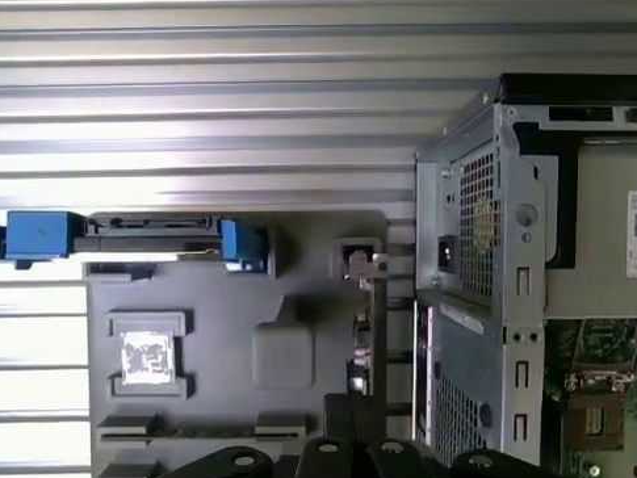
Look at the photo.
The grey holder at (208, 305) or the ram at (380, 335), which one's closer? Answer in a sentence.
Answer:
I'd say the ram.
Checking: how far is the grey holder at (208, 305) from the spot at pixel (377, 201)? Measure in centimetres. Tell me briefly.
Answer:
Around 14.3 cm.
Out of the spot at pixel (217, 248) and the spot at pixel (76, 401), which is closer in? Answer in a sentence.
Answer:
The spot at pixel (217, 248) is nearer the lens.
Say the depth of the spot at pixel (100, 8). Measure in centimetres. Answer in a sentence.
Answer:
I'd say 37.7 cm.
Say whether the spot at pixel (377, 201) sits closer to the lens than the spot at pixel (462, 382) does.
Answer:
No.
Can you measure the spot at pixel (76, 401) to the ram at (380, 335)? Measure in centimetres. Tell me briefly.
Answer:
About 23.5 cm.
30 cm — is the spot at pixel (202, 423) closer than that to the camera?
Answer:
No.
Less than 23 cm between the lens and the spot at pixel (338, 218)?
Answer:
No.
